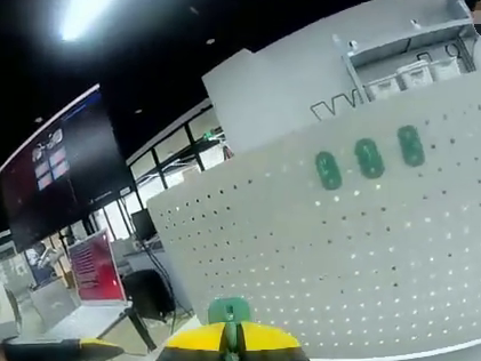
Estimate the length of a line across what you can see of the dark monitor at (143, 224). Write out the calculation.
Real size ≈ 37.2 cm
Endpoints: (139, 212), (148, 239)
Apparent size = √((148 − 139)² + (239 − 212)²) = 28 px
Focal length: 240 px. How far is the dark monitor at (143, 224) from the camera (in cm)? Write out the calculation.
Depth = focal length × real size ÷ apparent size = 240 × 37.2 ÷ 28 = 318.9 cm
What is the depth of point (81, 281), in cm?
78.6
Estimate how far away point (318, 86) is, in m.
2.331
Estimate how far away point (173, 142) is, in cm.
444.6
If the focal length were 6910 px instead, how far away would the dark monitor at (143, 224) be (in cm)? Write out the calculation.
Depth = focal length × real size ÷ apparent size = 6910 × 37.2 ÷ 28 = 9180.4 cm
